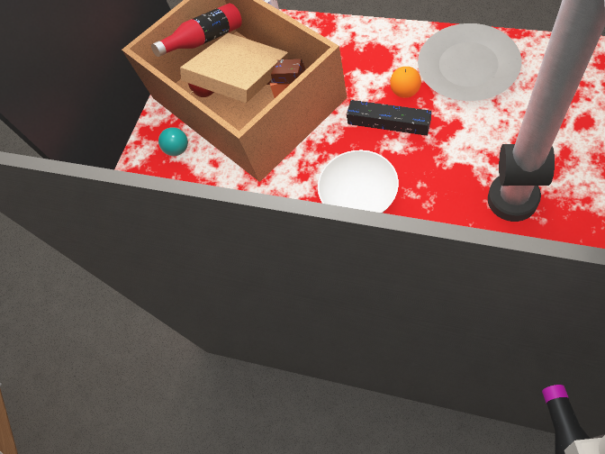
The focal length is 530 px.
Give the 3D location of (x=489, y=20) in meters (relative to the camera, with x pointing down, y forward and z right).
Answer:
(-0.997, 2.526, 0.902)

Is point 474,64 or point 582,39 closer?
point 582,39

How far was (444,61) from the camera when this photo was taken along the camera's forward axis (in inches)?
50.31

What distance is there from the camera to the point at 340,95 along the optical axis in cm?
125.5

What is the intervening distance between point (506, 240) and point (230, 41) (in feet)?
3.006

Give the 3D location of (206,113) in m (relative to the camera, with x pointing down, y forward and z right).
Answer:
(-0.233, 1.113, -0.196)

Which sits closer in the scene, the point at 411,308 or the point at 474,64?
the point at 411,308

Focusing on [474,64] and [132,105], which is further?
[132,105]

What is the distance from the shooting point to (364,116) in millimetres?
1204

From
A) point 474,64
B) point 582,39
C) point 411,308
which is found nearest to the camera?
point 582,39

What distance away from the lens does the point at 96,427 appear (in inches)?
78.62

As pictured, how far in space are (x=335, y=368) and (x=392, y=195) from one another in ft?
2.457

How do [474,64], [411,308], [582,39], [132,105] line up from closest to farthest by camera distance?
[582,39], [411,308], [474,64], [132,105]

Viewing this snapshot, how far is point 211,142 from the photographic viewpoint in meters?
1.283

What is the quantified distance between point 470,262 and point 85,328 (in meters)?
1.891

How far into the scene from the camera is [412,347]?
45.26 inches

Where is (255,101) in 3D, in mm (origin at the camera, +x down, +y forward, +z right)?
(-309, 1324, -115)

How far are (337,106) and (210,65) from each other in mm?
306

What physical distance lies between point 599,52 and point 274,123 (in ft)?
2.582

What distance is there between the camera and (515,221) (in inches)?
41.95

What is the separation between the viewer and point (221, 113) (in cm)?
132.5

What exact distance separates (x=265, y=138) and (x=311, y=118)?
0.471 feet

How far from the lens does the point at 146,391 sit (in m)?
2.023
